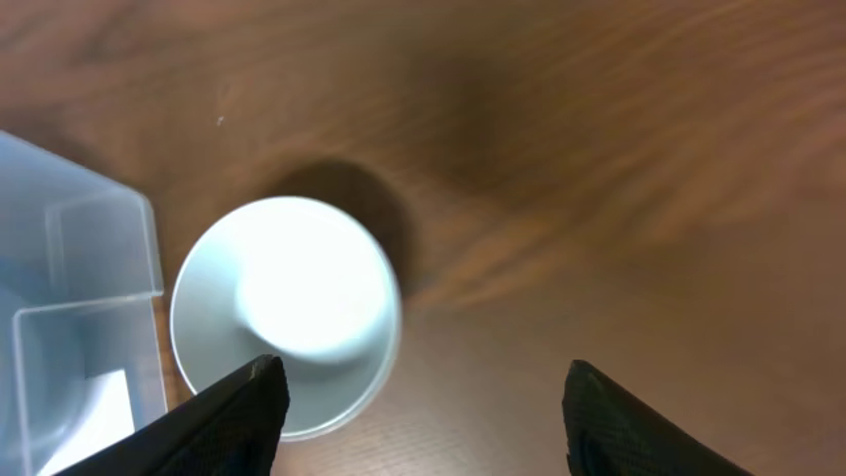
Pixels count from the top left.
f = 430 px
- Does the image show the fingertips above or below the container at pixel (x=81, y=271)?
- Below
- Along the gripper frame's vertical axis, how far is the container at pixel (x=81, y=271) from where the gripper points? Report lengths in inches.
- Down: 2.4 inches
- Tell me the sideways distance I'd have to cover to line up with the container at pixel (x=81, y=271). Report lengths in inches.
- Left: 8.4 inches
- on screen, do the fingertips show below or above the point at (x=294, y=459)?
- Above
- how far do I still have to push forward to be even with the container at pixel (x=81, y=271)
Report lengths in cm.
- 16.0 centimetres
